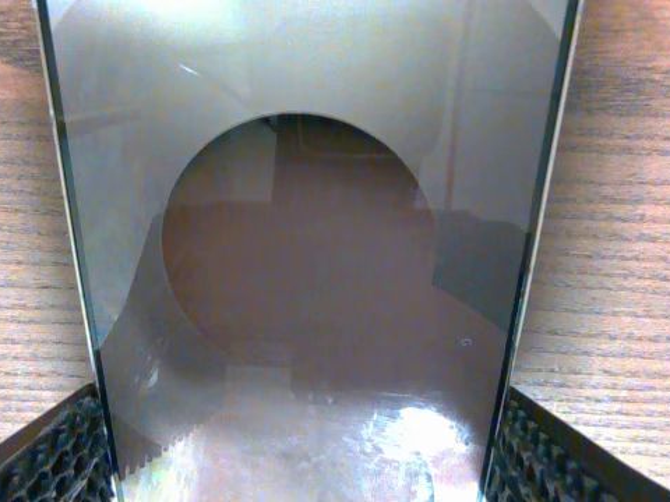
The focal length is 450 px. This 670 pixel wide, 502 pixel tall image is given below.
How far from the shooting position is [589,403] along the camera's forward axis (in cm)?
9.8

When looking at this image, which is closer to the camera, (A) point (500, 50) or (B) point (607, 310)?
(A) point (500, 50)

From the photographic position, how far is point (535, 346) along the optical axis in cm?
9.3

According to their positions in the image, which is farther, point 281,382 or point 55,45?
point 281,382

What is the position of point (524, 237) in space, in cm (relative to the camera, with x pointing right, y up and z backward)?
(3.3, 0.2, -8.2)

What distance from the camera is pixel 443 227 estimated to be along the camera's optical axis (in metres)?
0.080

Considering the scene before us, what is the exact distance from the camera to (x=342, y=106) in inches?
2.83

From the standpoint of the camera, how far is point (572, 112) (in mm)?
78

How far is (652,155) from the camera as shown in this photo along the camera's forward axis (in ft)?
0.266

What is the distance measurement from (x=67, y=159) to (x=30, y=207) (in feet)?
0.050

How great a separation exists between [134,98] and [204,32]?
0.050 feet

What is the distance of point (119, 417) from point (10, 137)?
0.056 m

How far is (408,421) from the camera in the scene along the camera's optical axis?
91 mm

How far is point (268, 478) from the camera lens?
9.3 cm

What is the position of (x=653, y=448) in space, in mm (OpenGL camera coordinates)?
(70, -44, -103)

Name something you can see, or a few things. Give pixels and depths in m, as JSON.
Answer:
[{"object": "phone", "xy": [309, 251], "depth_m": 0.080}]

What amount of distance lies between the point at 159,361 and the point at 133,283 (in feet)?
0.053
